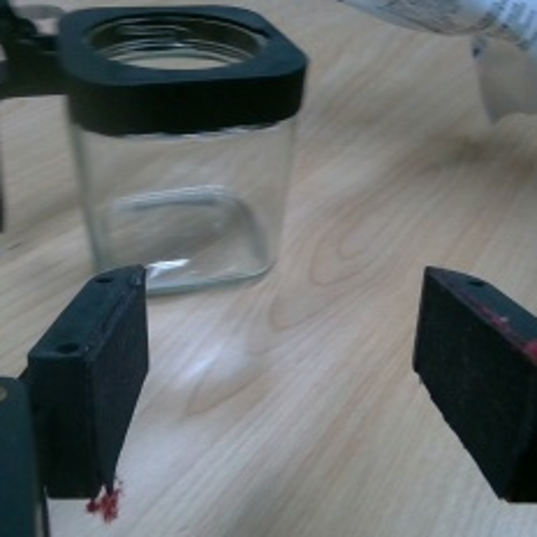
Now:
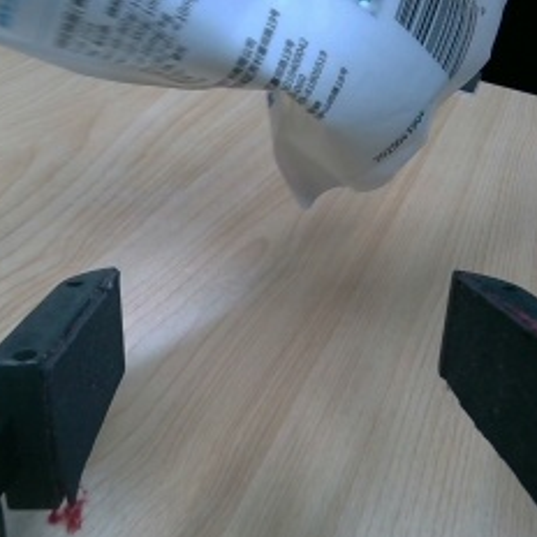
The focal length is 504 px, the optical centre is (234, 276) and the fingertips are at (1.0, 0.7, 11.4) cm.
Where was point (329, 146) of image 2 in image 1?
[522, 75]
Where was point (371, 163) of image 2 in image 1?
out of view
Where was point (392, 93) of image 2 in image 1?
out of view
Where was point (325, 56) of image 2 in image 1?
[534, 13]
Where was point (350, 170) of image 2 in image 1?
[530, 93]
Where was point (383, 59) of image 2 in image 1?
out of view
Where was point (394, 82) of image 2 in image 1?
out of view
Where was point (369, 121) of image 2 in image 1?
out of view
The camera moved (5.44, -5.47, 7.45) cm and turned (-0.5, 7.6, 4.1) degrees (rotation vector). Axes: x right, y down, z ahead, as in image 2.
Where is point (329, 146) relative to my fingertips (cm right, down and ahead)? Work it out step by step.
Same point in image 1: (522, 75)
Lens distortion: small
With the camera's turn undone = (522, 75) rotated by (0.5, -7.6, -4.1) degrees = (426, 66)
Shift in x = 426 - 329 = 97 px
Pixels from centre = 426 - 234 = 192 px
Depth = (focal length * move right - pixels from centre * move ahead) / shift = (504 * 5.44 - 192 * 7.45) / 97 = (2741.76 - 1430.4) / 97 = 1311.36 / 97 = 13.5 cm
Right of the camera = (x - centre x) * depth / focal length = (329 - 234) * 13.5 / 504 = 2.5 cm
Down from the camera = (y - centre y) * depth / focal length = (146 - 276) * 13.5 / 504 = -3.5 cm
From the fingertips = (right, down, depth) - fingertips = (2.5, -3.5, 13.5) - (1.0, 0.7, 11.4) = (1.5, -4.2, 2.1) cm
Between the fingers? no
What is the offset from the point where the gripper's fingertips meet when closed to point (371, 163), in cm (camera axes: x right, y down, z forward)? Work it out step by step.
Same point in image 1: out of view, so can't triangulate
Depth by eye: about 15.0 cm
Right of the camera = (x - centre x) * depth / focal length = (371 - 234) * 15.0 / 504 = 4.1 cm
Down from the camera = (y - centre y) * depth / focal length = (163 - 276) * 15.0 / 504 = -3.4 cm
From the fingertips = (right, down, depth) - fingertips = (4.1, -3.4, 15.0) - (1.0, 0.7, 11.4) = (3.1, -4.1, 3.6) cm
Between the fingers? no
